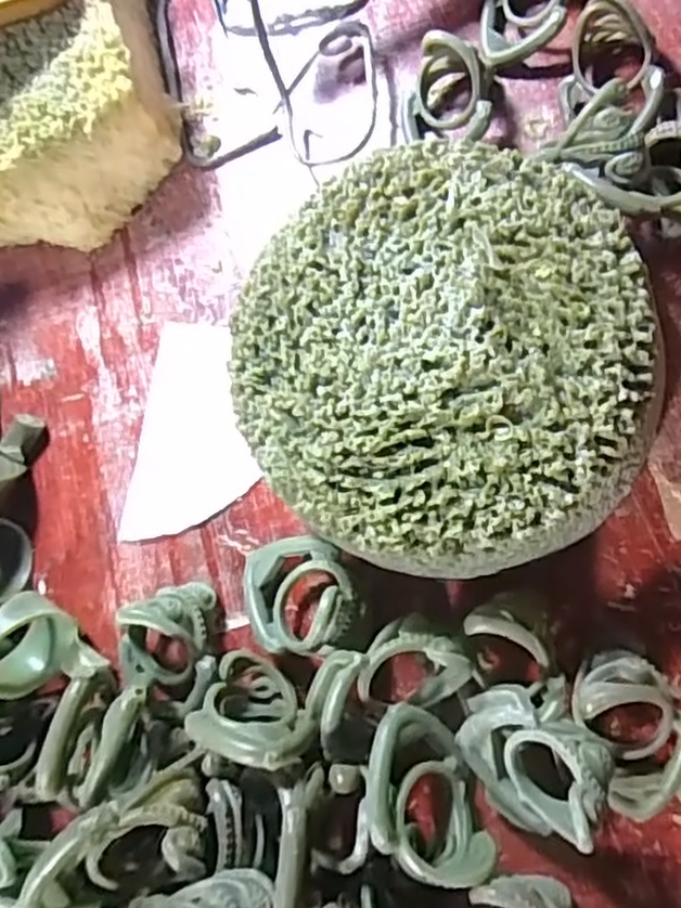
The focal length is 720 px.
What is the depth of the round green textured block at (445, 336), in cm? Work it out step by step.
Endpoints: (457, 141), (459, 581)
Actual size ~ 10.9 cm
Size in pixels = sqrt((459 - 457)**2 + (581 - 141)**2) = 440 px
Depth = focal length * actual size / size in pixels = 720 * 10.9 / 440 = 17.8 cm
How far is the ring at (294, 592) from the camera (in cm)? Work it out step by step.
Endpoints: (302, 535), (302, 656)
Actual size ~ 3.2 cm
Size in pixels = 656 - 535 = 121 px
Depth = focal length * actual size / size in pixels = 720 * 3.2 / 121 = 19.0 cm
